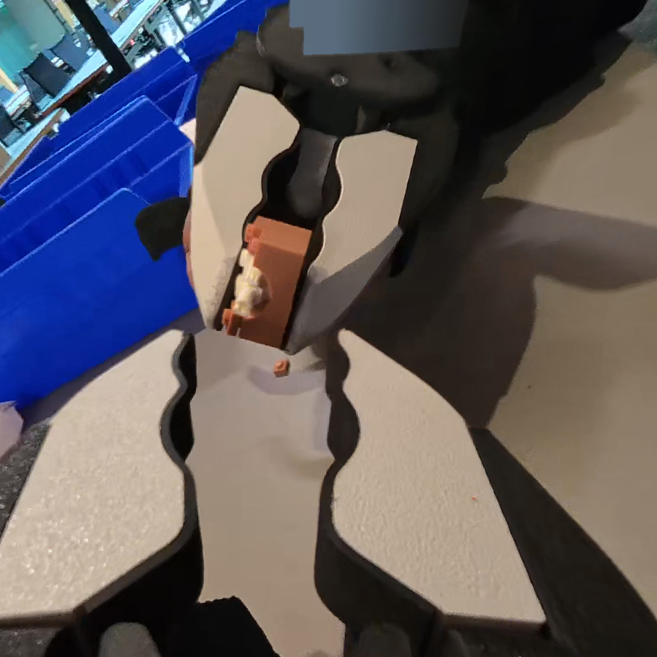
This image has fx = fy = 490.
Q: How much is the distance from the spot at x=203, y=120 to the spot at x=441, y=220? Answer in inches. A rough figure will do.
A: 7 inches
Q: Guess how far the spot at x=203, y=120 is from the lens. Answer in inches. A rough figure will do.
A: 7 inches
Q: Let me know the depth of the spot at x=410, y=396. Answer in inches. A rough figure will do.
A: 4 inches
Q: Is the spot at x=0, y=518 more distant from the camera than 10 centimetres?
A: no
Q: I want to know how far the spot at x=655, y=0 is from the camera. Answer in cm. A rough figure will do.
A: 66 centimetres
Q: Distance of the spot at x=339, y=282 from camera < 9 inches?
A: yes
